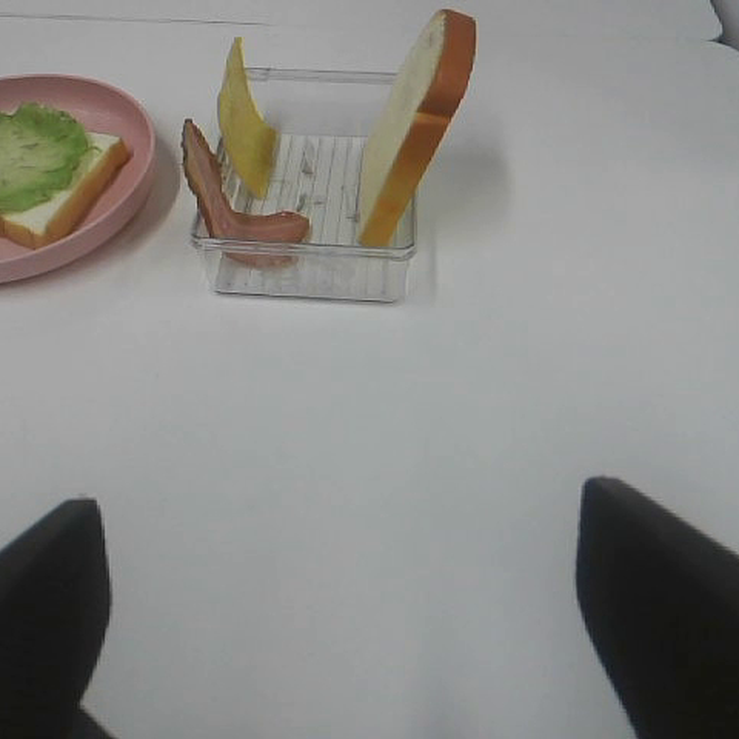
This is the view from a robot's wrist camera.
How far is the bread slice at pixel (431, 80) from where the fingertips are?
I estimate 35.3 centimeters.

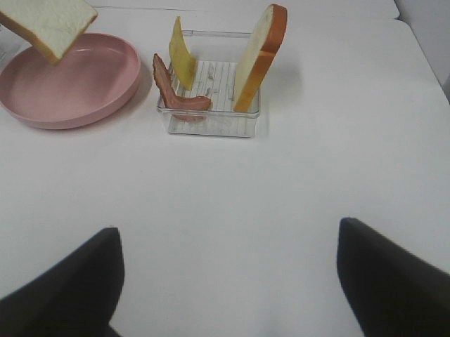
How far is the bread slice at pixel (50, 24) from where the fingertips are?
I estimate 42.3 centimeters.

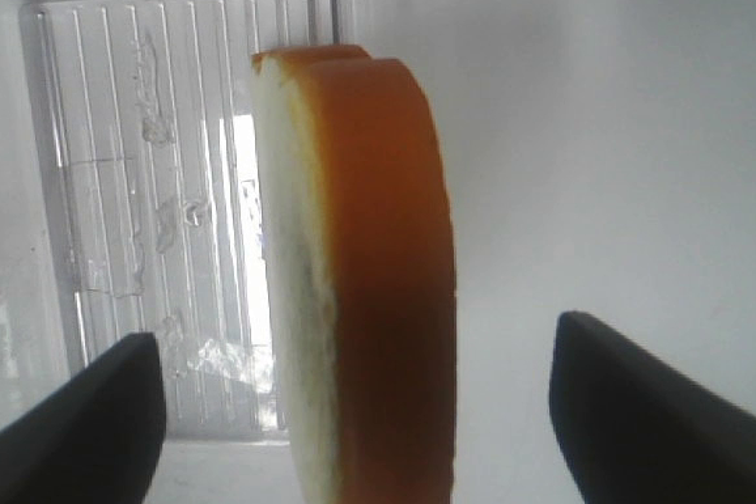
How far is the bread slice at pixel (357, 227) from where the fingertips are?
I estimate 3.2 centimeters.

